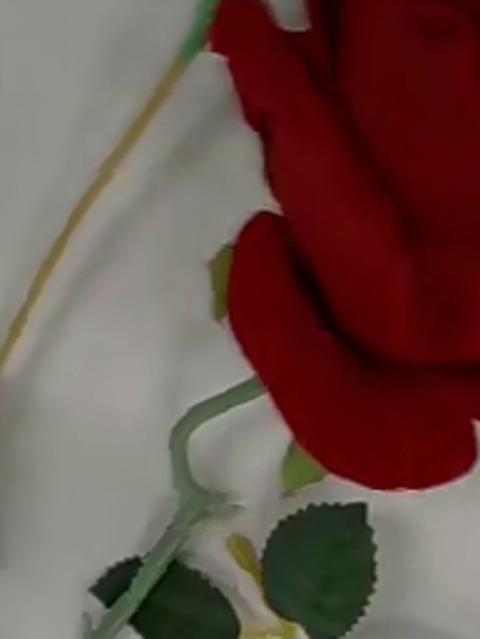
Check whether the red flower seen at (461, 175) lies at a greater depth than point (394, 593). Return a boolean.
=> false
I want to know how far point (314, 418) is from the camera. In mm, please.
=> 141
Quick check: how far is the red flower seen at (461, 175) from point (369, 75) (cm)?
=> 1.7
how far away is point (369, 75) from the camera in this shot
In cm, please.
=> 12.6
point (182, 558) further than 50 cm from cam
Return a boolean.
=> false
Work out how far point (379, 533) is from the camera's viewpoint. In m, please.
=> 0.218
